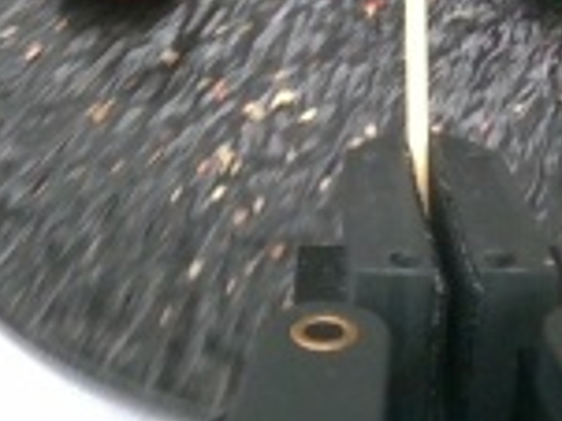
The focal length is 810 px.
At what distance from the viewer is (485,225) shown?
82 millimetres

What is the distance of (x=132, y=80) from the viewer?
0.153 metres

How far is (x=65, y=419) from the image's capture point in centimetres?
14.9

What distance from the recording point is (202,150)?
147 millimetres

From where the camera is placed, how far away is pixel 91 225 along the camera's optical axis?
0.459 ft

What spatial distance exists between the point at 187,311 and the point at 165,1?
64 mm

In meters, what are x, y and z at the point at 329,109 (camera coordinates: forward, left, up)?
(0.150, -0.009, 0.019)

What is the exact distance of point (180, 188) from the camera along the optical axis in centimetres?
14.4

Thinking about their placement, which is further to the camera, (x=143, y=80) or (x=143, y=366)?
(x=143, y=80)

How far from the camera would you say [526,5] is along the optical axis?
15.3 cm

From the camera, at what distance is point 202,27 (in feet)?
0.516

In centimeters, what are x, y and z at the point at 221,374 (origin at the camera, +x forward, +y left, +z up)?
(12.7, 0.9, -2.5)

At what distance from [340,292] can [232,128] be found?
0.230 feet

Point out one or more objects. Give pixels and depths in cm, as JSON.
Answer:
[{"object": "round black textured plate", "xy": [9, 195], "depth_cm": 14.1}]

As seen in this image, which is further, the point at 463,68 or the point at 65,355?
the point at 463,68

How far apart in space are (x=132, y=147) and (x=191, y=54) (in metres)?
0.022

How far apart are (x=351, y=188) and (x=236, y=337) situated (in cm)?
4.5
